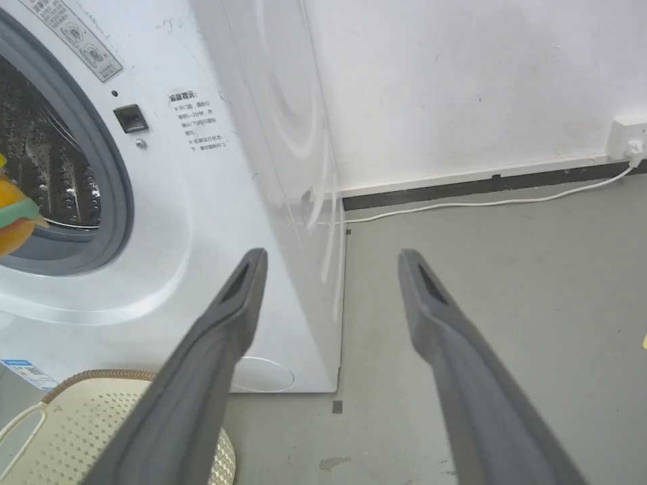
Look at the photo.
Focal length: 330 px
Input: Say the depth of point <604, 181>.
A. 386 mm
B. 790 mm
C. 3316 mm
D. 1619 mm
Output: B.
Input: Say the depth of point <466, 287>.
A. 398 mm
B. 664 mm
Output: B.
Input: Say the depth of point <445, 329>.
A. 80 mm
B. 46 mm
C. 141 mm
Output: A.
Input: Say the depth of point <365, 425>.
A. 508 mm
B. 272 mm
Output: A.
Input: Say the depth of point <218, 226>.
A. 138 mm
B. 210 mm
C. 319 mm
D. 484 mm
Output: C.
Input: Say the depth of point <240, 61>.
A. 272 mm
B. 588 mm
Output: A.
